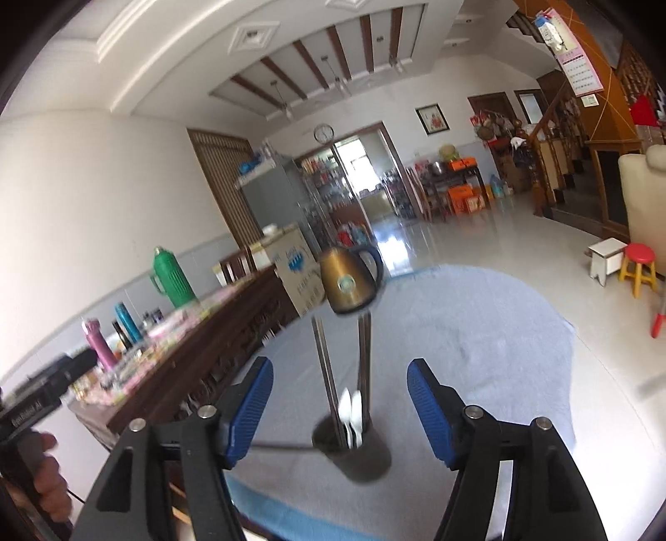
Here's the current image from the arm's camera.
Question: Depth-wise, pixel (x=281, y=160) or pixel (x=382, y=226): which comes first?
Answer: pixel (x=281, y=160)

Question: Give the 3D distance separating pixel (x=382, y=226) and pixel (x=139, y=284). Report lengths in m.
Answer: 4.45 m

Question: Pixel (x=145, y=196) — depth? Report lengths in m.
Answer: 1.58 m

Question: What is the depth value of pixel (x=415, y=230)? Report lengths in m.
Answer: 4.02 m

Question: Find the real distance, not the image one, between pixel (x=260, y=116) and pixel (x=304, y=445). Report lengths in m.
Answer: 4.39 m

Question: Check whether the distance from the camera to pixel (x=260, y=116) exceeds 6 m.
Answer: no

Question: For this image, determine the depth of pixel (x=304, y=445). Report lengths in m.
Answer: 0.40 m

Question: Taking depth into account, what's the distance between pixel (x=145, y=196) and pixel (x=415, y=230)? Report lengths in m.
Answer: 3.79 m

